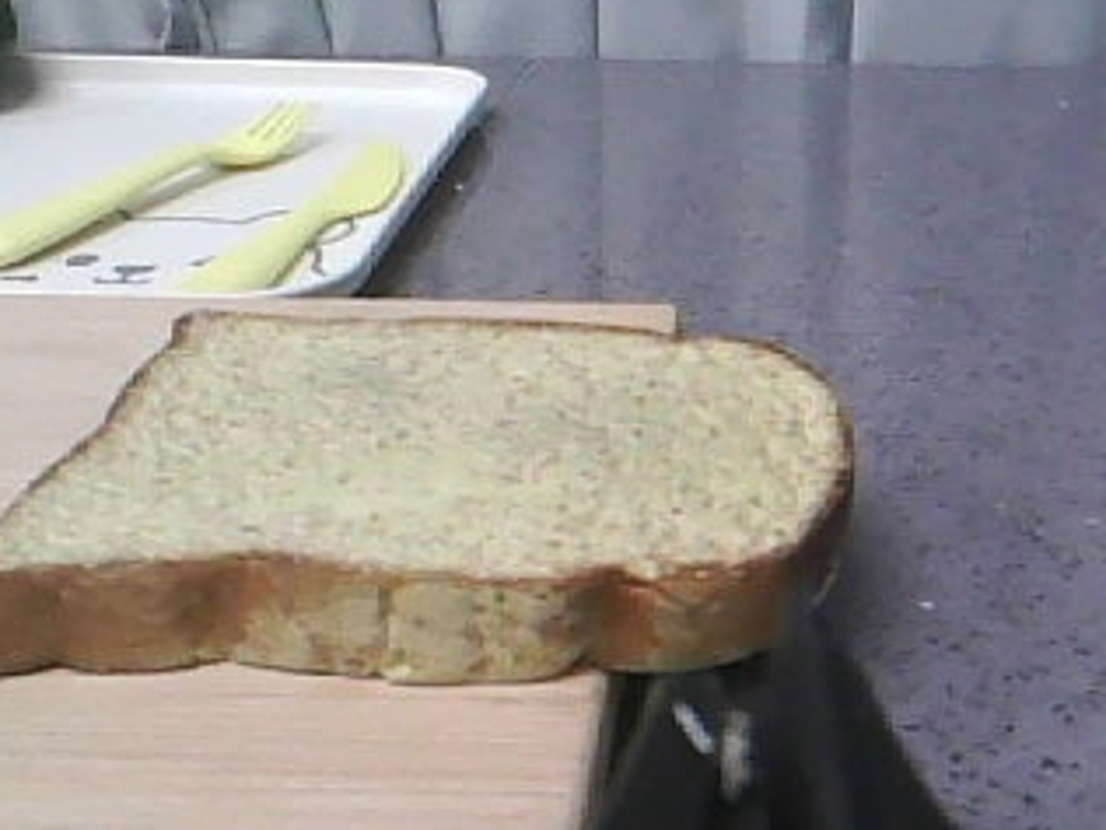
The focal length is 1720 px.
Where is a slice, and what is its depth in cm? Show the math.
Pixel: (365, 499)
Opposite edges: (27, 492), (846, 505)
Size in the image = √((846 - 27)² + (505 - 492)²) = 819 px
True size ≈ 14.2 cm
Depth = focal length × true size / size in the image = 1720 × 14.2 / 819 = 29.8 cm
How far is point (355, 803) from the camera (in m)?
0.25
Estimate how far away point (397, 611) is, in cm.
27.4
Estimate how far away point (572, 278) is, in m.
0.51
